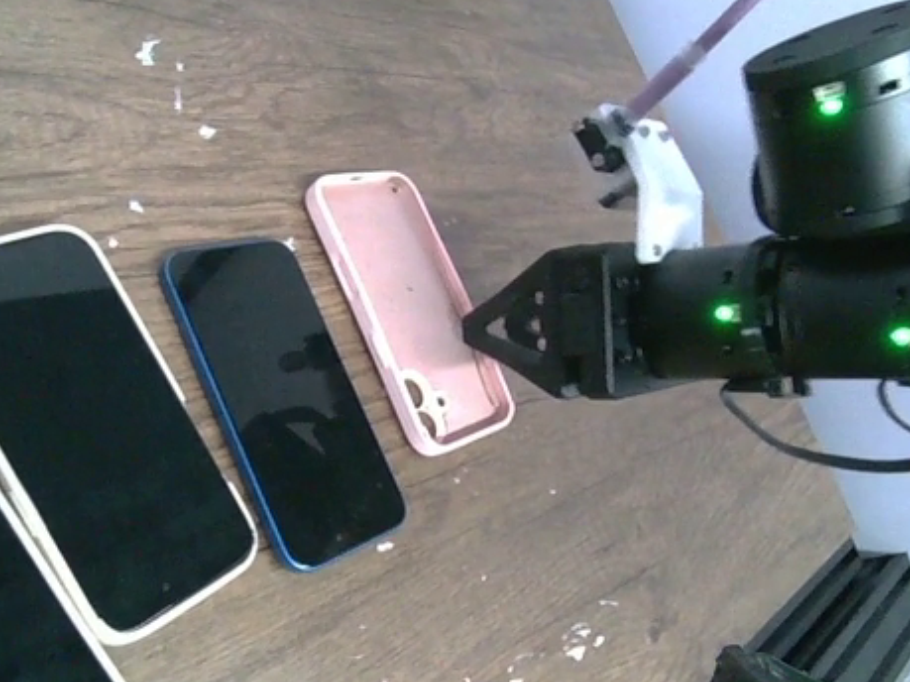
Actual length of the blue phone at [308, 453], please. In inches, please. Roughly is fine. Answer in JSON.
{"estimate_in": 6}

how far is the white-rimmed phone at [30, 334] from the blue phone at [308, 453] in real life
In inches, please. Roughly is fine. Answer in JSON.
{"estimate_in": 5}

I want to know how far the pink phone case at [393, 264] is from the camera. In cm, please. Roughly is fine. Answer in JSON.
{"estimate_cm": 41}

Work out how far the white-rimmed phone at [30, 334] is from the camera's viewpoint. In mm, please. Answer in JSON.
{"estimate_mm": 280}

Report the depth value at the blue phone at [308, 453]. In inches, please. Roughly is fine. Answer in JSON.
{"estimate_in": 13}

